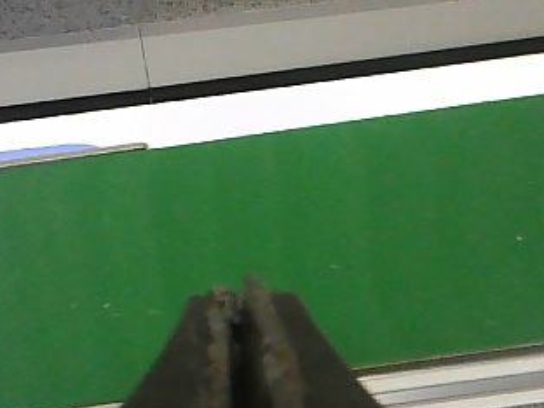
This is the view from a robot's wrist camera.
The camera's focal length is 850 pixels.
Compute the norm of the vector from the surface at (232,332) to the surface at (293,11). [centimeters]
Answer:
45.2 centimeters
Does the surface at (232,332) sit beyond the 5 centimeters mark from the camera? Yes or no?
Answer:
Yes
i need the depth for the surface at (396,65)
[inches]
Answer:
22.5 inches
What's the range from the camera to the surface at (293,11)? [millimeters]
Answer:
540 millimeters
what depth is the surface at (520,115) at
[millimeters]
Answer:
366 millimeters
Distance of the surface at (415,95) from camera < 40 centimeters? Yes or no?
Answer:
No
